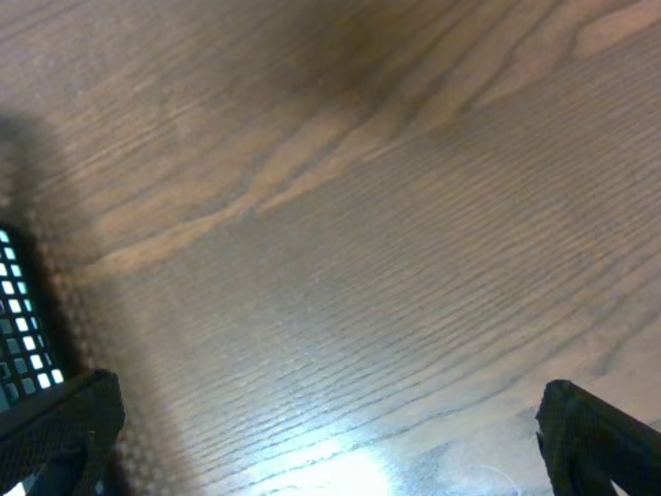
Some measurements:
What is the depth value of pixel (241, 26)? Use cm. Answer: About 29.9cm.
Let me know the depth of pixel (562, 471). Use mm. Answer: Somewhere near 87mm.
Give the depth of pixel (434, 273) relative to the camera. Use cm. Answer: It's about 28.2cm away.
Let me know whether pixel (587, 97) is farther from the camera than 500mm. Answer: No
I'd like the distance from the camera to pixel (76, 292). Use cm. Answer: It's 30.6cm away.
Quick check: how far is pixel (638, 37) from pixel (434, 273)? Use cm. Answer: About 19.1cm apart.
